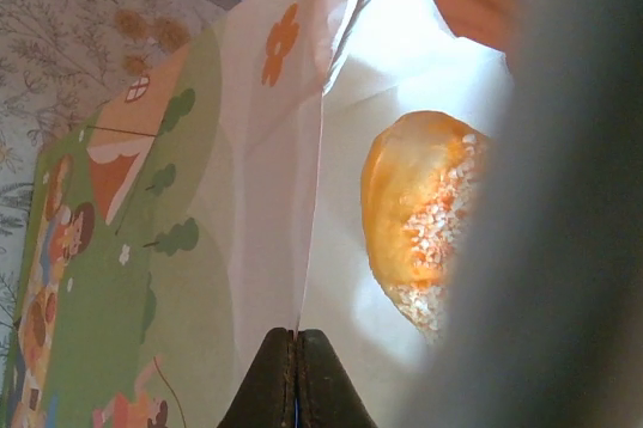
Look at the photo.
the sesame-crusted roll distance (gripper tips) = 5.7 cm
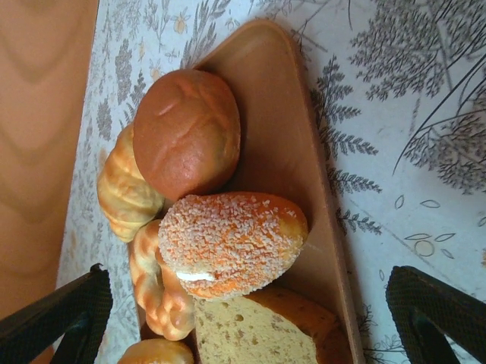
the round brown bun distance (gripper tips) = 10.4 cm
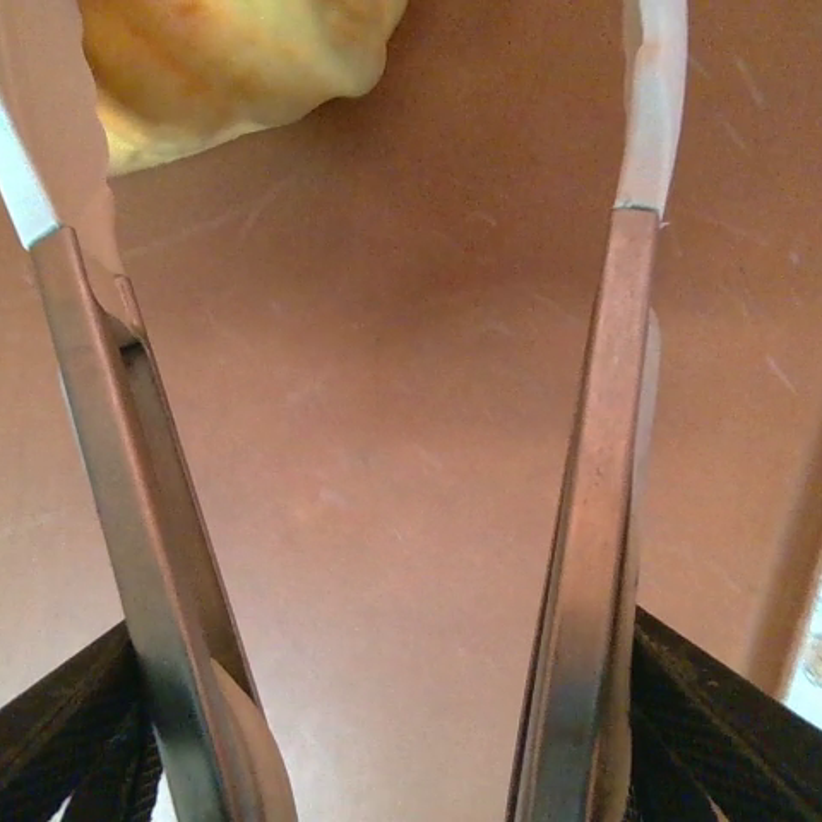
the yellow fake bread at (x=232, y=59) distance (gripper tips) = 12.0 cm
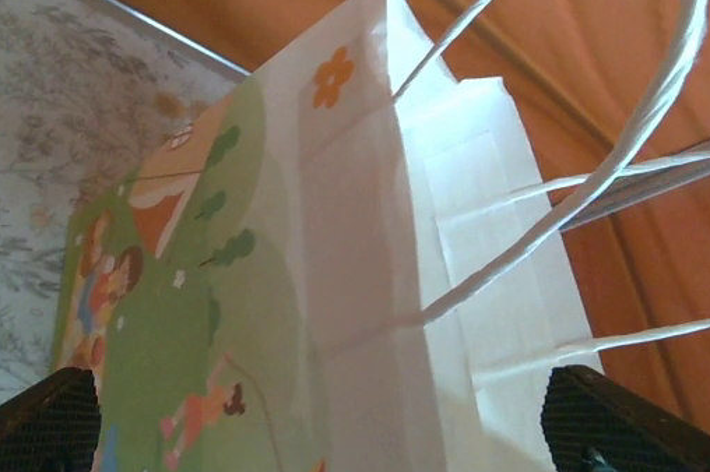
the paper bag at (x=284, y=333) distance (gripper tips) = 9.7 cm
